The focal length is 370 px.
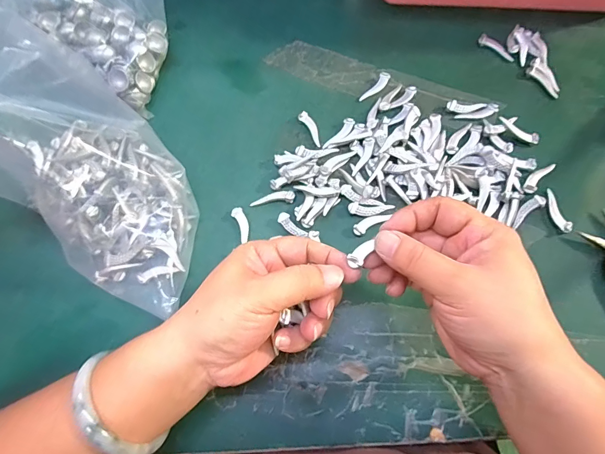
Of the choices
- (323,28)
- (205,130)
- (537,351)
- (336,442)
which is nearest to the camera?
(537,351)

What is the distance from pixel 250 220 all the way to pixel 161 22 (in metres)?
0.233

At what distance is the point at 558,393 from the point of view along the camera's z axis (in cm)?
18.4

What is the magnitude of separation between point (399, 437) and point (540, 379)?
11.3 centimetres

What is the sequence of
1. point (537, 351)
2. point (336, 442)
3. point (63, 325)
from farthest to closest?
point (63, 325), point (336, 442), point (537, 351)

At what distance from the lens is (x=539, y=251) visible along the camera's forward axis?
0.300m

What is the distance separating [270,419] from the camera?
0.265 metres

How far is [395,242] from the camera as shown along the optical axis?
22.2cm

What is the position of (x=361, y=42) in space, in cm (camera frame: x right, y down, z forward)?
(6.2, -19.2, 38.8)

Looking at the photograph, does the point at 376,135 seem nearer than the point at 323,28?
Yes

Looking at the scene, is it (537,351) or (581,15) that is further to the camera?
(581,15)

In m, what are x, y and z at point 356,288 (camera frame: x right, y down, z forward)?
(0.043, 0.049, 0.297)

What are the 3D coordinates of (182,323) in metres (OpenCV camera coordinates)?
(-0.068, 0.055, 0.212)

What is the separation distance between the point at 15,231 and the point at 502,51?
1.588ft

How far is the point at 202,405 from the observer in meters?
0.268

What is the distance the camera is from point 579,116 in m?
0.342

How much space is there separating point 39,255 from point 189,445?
0.664 feet

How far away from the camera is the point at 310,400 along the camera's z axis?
26.8 centimetres

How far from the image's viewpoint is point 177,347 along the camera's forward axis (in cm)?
20.9

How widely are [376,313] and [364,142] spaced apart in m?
0.149

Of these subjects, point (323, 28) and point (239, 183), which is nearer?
point (239, 183)

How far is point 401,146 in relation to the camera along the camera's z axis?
1.102 ft

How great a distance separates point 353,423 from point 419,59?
0.337 meters
